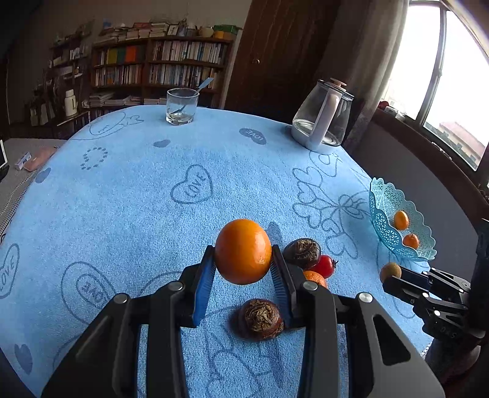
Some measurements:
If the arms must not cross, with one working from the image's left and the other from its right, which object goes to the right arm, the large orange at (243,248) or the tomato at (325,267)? The tomato.
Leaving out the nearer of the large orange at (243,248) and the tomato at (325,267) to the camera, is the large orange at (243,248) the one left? No.
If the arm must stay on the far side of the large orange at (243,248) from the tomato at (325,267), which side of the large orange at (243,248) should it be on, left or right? Left.
